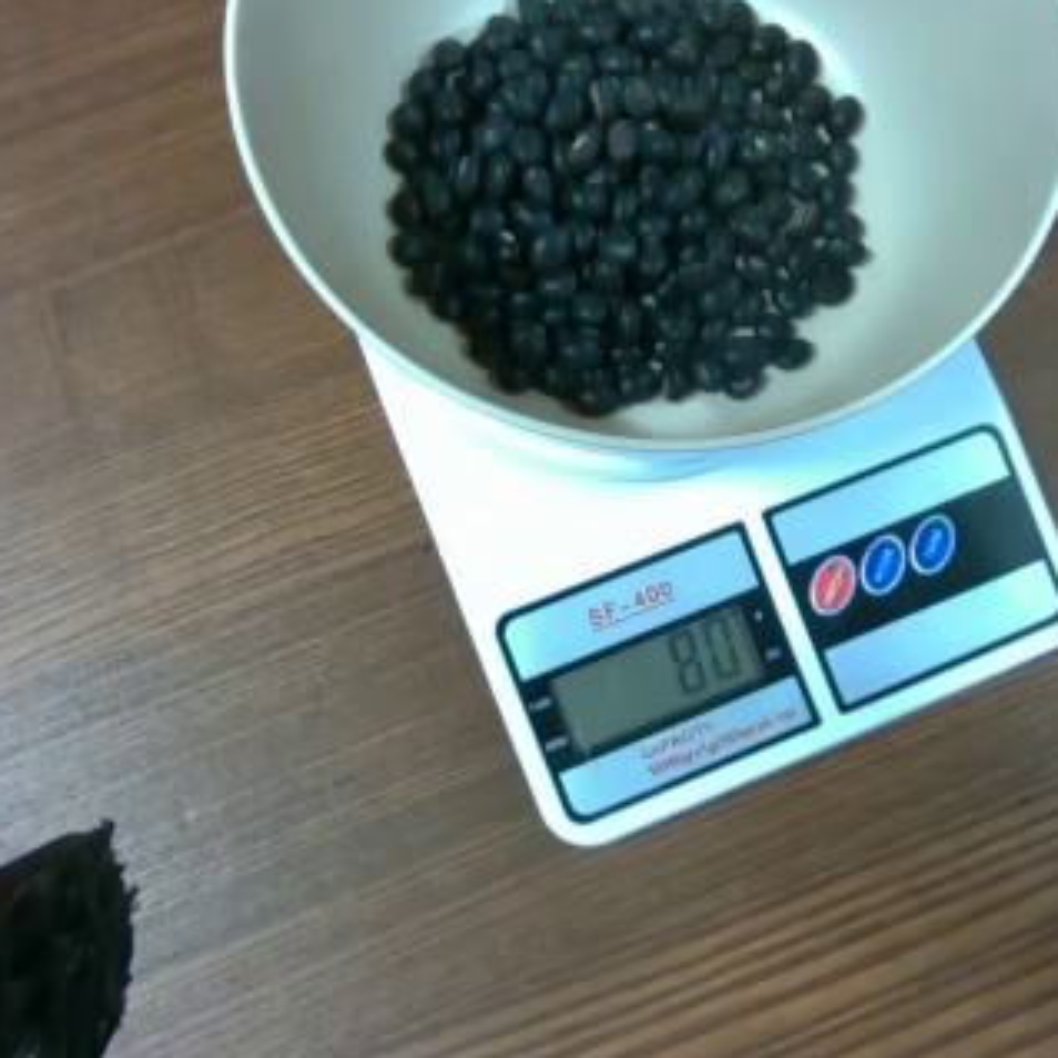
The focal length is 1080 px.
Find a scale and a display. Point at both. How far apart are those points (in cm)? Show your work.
Scale: at (736, 600), depth: about 27.4 cm
Display: at (687, 667), depth: about 27.2 cm
Offset in the image plane: about 2.1 cm
Depth offset = 27.4 - 27.2 = 0.2 cm
Distance = sqrt(offset in the image plane^2 + depth offset^2) = sqrt(2.1^2 + 0.2^2) = 2.1 cm
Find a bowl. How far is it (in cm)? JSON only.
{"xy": [929, 1], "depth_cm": 25.1}
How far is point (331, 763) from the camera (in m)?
0.28
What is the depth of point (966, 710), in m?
0.29
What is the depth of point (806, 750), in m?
0.27
